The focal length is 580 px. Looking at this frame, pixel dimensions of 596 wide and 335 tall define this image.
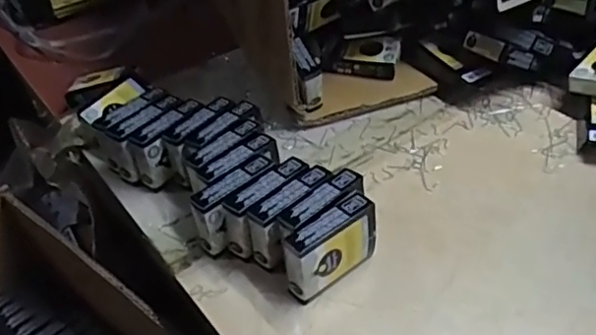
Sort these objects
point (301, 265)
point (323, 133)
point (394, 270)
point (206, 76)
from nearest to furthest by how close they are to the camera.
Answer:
point (301, 265), point (394, 270), point (323, 133), point (206, 76)

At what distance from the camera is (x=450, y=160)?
529 mm

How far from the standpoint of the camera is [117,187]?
530 millimetres

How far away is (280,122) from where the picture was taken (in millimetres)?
584

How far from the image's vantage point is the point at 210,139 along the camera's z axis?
48.1 centimetres

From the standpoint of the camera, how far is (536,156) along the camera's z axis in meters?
0.525

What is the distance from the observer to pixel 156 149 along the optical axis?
0.495 meters

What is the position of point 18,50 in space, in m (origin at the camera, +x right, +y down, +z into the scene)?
(-0.368, -0.153, 0.761)

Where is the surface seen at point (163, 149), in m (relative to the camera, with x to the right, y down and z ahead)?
(-0.116, -0.016, 0.498)

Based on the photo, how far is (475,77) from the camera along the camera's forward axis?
1.901 feet

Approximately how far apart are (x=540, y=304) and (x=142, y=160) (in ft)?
1.101

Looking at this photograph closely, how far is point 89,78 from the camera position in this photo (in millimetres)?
635

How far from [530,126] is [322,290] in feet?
0.917

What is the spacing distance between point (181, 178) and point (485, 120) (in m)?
0.299

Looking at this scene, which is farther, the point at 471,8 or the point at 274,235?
the point at 471,8

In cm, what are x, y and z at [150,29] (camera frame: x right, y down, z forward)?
(-21.1, -19.8, 83.0)

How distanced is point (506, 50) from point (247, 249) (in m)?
0.319

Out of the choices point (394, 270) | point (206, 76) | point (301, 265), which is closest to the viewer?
point (301, 265)

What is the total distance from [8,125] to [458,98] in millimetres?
695

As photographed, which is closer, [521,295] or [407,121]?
[521,295]

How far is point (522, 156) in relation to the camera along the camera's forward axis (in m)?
0.526

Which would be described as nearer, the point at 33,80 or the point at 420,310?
the point at 420,310
